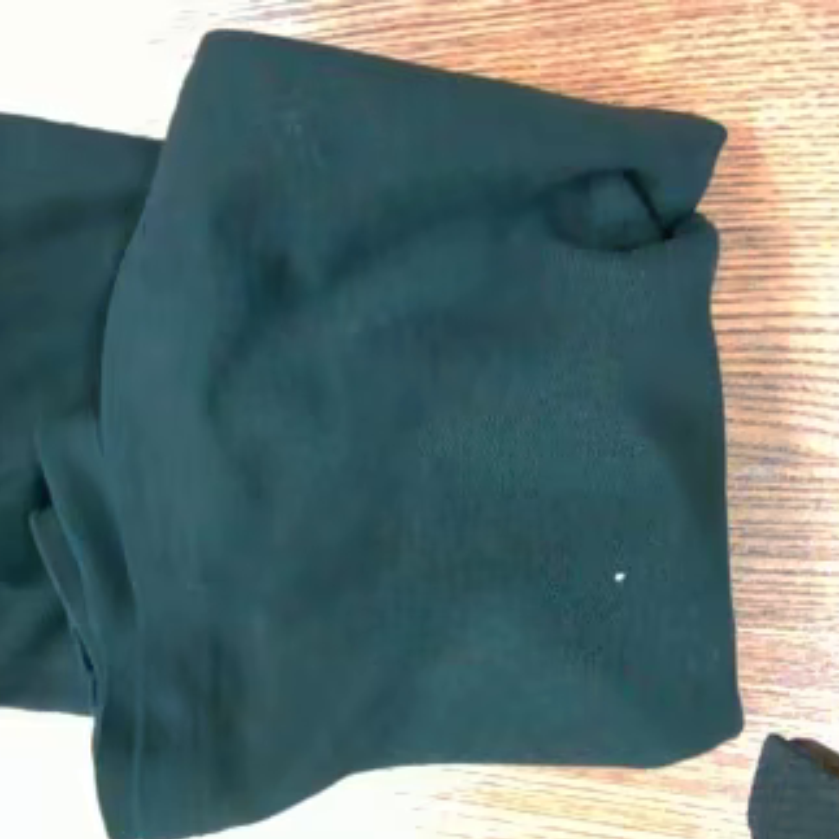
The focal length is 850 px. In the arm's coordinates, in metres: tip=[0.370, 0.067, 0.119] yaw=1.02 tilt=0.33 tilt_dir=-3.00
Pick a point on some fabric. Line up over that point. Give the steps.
Fabric: pixel (222, 320)
Going straight down, the gripper lands at: (460, 552)
Offset right in the picture ~ -0.056 m
Offset up in the picture ~ 0.050 m
Picture right, in the arm's axes = (cos(yaw), sin(yaw)) = (cos(1.02), sin(1.02)) = (0.523, 0.852)
Picture up, in the arm's axes = (-sin(yaw), cos(yaw)) = (-0.852, 0.523)
Move = offset right * picture right + offset up * picture up = -0.056 * (0.523, 0.852) + 0.050 * (-0.852, 0.523) = (-0.072, -0.022) m
Goal = tip + move = (0.370, 0.067) + (-0.072, -0.022) = (0.298, 0.045) m
Length of the move = sqrt((-0.072)**2 + (-0.022)**2) = 0.075 m
Lined up to begin with (within 0.02 m)? 0.075 >= 0.02, so no
